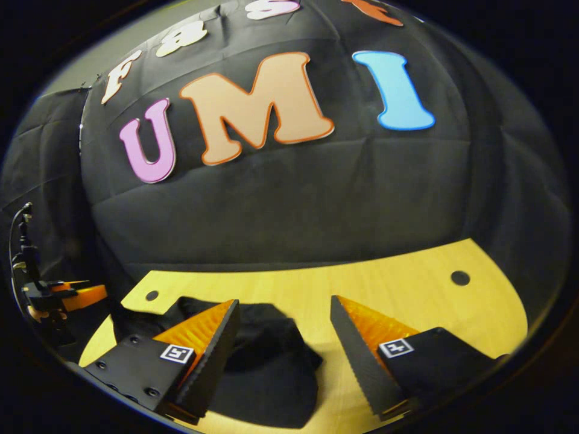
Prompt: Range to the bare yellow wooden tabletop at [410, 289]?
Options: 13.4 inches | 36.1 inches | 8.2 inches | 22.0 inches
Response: 13.4 inches

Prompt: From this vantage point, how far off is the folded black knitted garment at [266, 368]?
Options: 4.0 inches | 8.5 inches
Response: 8.5 inches

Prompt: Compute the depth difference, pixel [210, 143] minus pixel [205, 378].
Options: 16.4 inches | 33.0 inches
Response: 16.4 inches

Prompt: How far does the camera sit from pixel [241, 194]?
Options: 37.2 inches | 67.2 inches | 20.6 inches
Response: 20.6 inches

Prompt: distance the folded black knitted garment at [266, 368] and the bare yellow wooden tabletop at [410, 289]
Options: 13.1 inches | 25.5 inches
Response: 13.1 inches

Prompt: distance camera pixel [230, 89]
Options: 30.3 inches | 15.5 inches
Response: 15.5 inches

